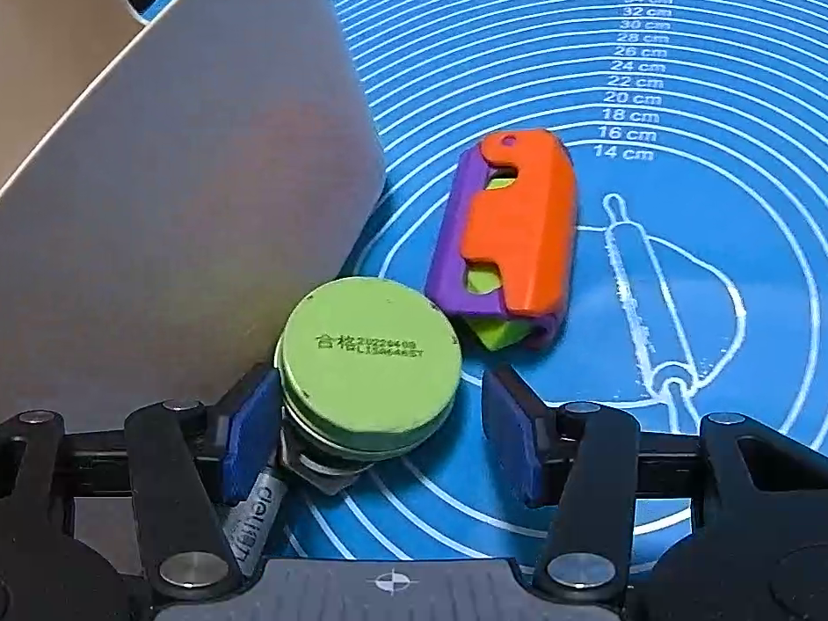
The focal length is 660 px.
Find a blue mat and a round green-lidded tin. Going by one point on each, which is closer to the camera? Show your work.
Blue mat: pixel (792, 104), depth: about 20.4 cm
Round green-lidded tin: pixel (367, 359), depth: about 14.7 cm
Compare the depths: 14.7 < 20.4
Closer to the camera: round green-lidded tin
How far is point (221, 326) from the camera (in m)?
0.16
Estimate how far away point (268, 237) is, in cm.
17.2
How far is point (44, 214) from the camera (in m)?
0.11
